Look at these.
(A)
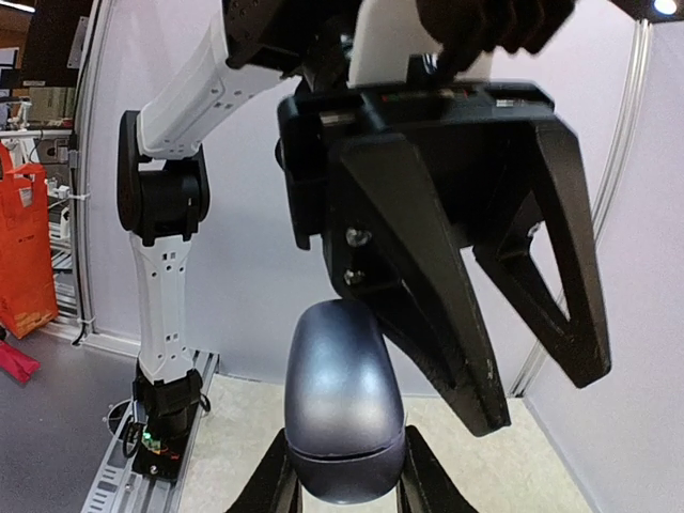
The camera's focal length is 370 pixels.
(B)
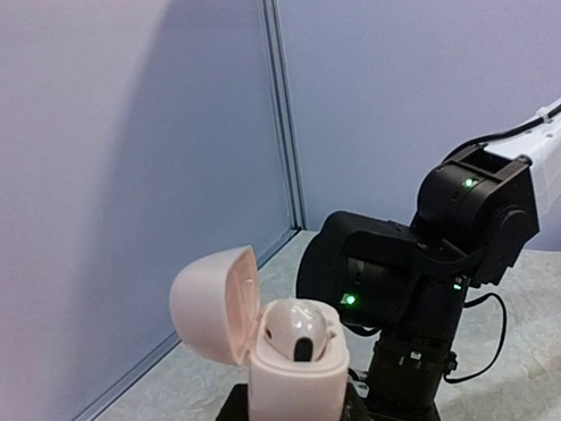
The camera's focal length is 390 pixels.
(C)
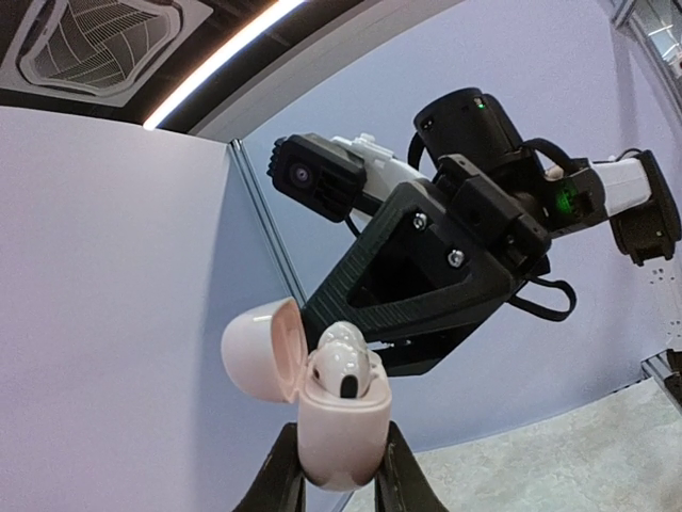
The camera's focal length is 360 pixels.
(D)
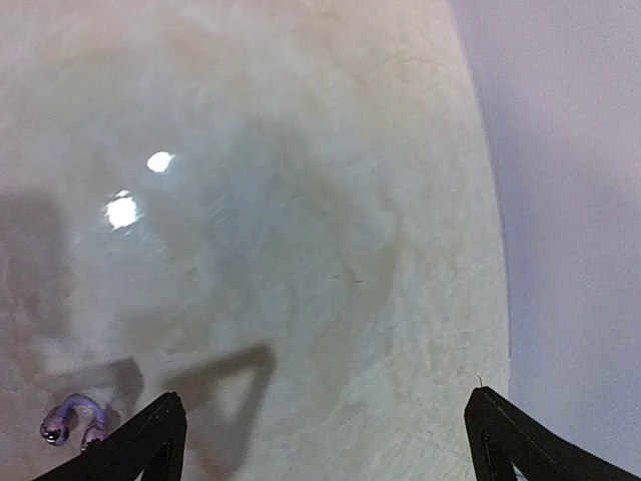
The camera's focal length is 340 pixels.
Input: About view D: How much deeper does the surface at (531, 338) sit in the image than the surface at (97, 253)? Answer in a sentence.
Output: Compared with the surface at (97, 253), the surface at (531, 338) is farther from the lens by 315 millimeters.
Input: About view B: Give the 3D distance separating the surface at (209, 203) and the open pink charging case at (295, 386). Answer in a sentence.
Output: The estimated distance from the open pink charging case at (295, 386) to the surface at (209, 203) is 643 millimeters.
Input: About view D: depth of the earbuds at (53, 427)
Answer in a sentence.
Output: Looking through the camera, the earbuds at (53, 427) are about 90 millimeters away.
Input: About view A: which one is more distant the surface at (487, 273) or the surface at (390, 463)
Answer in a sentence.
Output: Comparing the surface at (487, 273) with the surface at (390, 463), the object at greater depth is the surface at (487, 273).
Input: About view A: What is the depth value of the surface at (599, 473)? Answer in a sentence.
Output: The surface at (599, 473) sits 502 millimeters from the camera.
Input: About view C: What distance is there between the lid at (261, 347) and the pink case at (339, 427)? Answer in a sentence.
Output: The 3D distance between the lid at (261, 347) and the pink case at (339, 427) comes to 23 millimeters.
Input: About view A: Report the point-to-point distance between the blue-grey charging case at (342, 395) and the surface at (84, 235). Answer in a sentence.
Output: The 3D distance between the blue-grey charging case at (342, 395) and the surface at (84, 235) comes to 694 millimeters.
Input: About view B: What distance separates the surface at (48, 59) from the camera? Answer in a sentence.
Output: In camera coordinates, the surface at (48, 59) has a depth of 393 millimeters.
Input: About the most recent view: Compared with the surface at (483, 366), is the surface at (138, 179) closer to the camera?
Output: yep
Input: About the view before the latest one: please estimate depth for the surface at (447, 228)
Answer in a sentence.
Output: From the look of it, the surface at (447, 228) is 148 millimeters from the camera.
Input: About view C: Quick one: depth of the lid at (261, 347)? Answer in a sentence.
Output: The camera sees the lid at (261, 347) at a depth of 74 millimeters.
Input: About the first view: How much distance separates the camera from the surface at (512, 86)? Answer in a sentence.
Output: Looking through the camera, the surface at (512, 86) is about 110 millimeters away.
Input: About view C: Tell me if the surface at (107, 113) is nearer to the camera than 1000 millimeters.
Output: nope
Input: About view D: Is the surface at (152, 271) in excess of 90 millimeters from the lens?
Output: yep
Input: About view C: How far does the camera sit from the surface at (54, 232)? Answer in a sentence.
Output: The distance from the camera to the surface at (54, 232) comes out to 439 millimeters.
